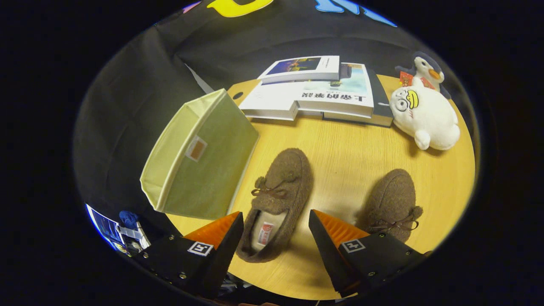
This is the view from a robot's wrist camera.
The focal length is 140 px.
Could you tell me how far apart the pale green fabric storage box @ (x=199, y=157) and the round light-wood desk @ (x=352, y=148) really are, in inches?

Roughly 11.1 in in a straight line.

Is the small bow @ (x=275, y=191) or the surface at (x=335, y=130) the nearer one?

That would be the small bow @ (x=275, y=191).

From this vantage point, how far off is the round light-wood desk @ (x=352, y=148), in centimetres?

It's roughly 24.9 cm from the lens.

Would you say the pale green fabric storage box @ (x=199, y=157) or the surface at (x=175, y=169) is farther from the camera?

The pale green fabric storage box @ (x=199, y=157), by depth.

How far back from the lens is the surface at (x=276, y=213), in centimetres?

About 18.3 cm.

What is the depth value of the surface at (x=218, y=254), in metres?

It's 0.063 m away.

